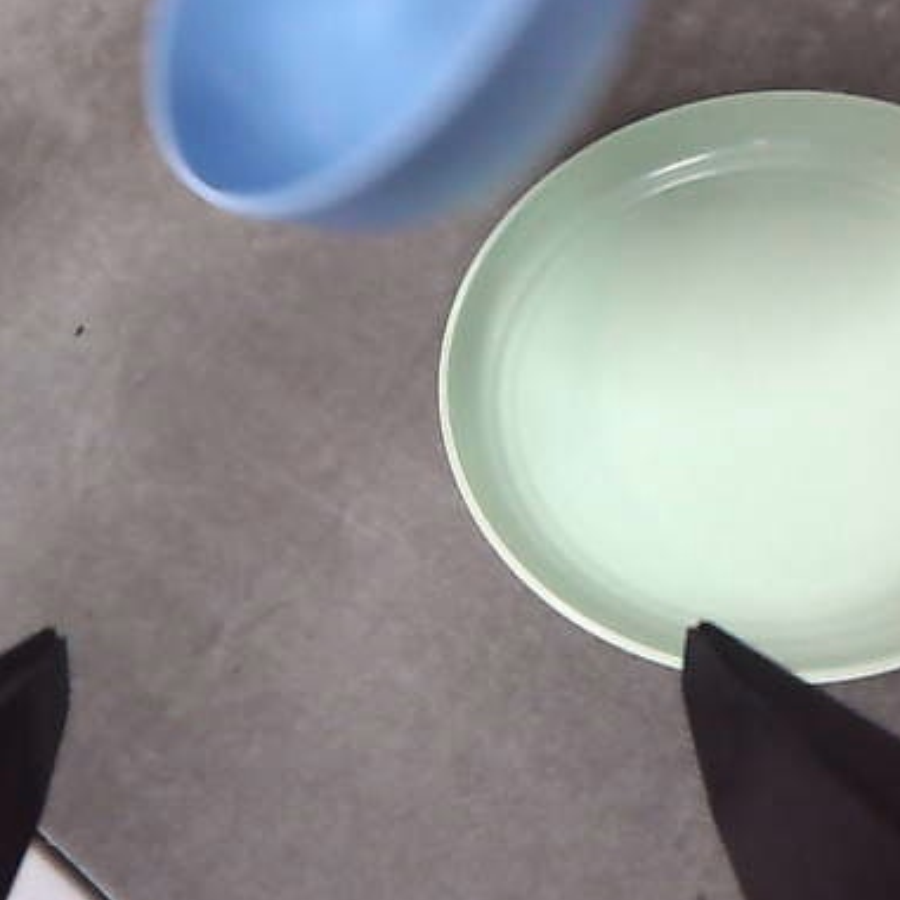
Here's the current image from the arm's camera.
(1) Starting from the current fingertip position, how should the arm move in the gripper frame to reach the blue bowl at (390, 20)? In centimetres, please. Leave out the unit. Count right and down and forward as positive.
Solution: [0.4, -6.4, 24.3]
(2) What's the depth of the green plate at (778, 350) in this frame? In centimetres, please. Leave out the unit.
Solution: 35.0
(3) How far left or right should I steer the arm to line up with the green plate? In centimetres, please. Leave out the unit. Positive means right.
Solution: 13.2
